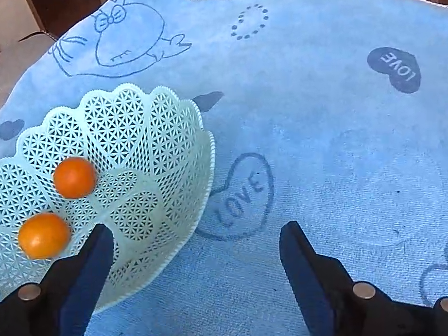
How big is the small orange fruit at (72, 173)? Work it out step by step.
True span ≈ 3.7 cm
Endpoints: (65, 158), (84, 196)
Span in the image = √((84 − 65)² + (196 − 158)²) = 42 px
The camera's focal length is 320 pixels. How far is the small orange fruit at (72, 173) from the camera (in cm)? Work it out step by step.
Depth = focal length × true span ÷ span in the image = 320 × 3.7 ÷ 42 = 28.2 cm
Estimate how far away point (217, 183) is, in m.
0.25
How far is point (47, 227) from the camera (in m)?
0.22
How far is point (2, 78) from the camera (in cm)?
166.9
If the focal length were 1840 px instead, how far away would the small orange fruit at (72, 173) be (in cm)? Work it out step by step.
Depth = focal length × true span ÷ span in the image = 1840 × 3.7 ÷ 42 = 162.1 cm
